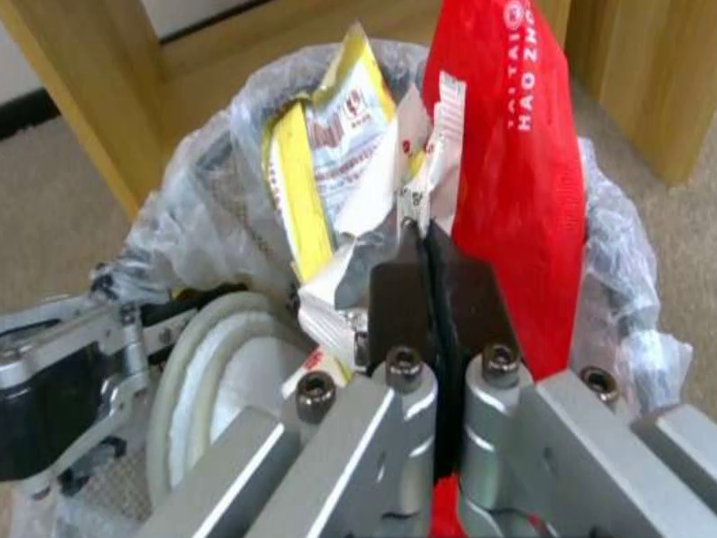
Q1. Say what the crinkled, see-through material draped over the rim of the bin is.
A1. It is a clear plastic bin liner.

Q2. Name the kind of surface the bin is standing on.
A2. A beige carpeted floor

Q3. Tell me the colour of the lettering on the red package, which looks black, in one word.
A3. White

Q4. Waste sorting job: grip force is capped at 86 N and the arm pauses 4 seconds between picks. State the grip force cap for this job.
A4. 86 N

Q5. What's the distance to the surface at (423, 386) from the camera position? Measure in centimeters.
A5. 9.2 centimeters

